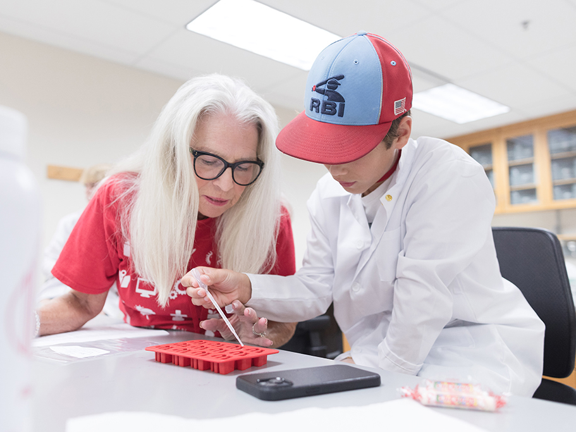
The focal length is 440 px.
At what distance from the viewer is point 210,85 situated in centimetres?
109

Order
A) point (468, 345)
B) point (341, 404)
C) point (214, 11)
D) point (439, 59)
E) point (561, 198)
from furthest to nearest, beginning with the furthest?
point (561, 198) > point (439, 59) > point (214, 11) > point (468, 345) > point (341, 404)

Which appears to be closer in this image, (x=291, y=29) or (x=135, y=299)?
(x=135, y=299)

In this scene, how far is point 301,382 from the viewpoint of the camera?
522 mm

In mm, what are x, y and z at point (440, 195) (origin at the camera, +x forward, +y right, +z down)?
(927, 324, -43)

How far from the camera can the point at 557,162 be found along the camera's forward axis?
433cm

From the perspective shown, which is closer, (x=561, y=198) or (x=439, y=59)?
(x=439, y=59)

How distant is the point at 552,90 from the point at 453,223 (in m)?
3.57

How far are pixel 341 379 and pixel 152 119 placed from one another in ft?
11.0

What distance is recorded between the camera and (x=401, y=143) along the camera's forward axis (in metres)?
0.94

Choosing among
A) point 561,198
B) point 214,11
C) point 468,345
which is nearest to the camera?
point 468,345

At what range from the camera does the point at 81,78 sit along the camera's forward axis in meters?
3.13

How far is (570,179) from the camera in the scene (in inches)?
167

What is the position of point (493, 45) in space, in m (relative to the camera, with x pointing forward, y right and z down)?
(2.93, 1.38, -1.15)

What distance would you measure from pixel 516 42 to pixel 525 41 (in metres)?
0.06

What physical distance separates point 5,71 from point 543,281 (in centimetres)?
321

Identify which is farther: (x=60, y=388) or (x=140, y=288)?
(x=140, y=288)

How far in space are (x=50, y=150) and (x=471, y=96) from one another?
135 inches

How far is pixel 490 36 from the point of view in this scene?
2814 millimetres

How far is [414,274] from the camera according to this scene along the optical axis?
892 millimetres

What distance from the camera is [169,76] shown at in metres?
3.55

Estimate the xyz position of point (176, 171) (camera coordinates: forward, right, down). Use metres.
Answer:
(1.08, -0.28, -0.11)

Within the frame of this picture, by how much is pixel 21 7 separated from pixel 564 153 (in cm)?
464
